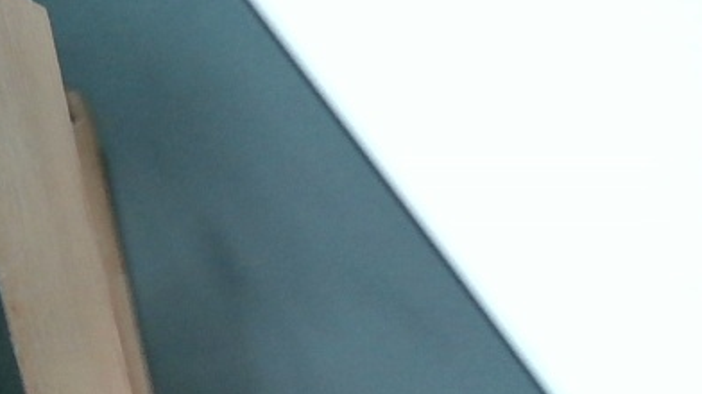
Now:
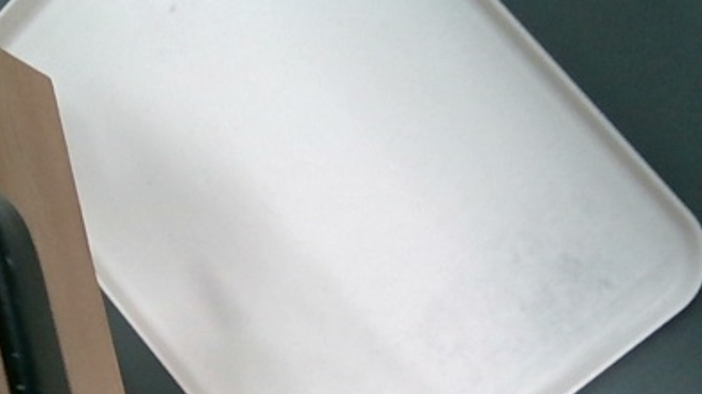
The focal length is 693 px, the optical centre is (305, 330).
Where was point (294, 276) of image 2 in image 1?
[615, 172]
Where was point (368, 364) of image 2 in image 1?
[694, 279]
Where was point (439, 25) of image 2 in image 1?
out of view
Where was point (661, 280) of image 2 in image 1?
out of view
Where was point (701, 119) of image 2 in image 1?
out of view
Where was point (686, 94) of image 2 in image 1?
out of view
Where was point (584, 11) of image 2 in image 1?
out of view
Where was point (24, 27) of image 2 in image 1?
out of view
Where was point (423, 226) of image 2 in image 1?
out of view
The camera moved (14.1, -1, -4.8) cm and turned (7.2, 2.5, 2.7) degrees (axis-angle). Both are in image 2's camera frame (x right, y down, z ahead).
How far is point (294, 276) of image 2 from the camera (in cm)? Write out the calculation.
Same point in image 1: (615, 172)
Lens distortion: small
With the camera's turn undone = (615, 172) rotated by (-7.2, -2.5, -2.7) degrees = (568, 250)
Parallax in x = 568 - 294 = 274 px
Pixels from centre = 568 - 305 = 263 px
Depth = (focal length * move right - pixels from centre * move ahead) / parallax = (693 * 14.1 - 263 * (-4.8)) / 274 = (9771.3 - (-1262.4)) / 274 = 11033.7 / 274 = 40.3 cm
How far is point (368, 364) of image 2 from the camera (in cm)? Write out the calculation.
Same point in image 1: (694, 279)
Lens distortion: small
With the camera's turn undone = (694, 279) rotated by (-7.2, -2.5, -2.7) degrees = (653, 349)
Parallax in x = 653 - 368 = 285 px
Pixels from centre = 653 - 305 = 348 px
Depth = (focal length * move right - pixels from centre * move ahead) / parallax = (693 * 14.1 - 348 * (-4.8)) / 285 = (9771.3 - (-1670.4)) / 285 = 11441.7 / 285 = 40.1 cm
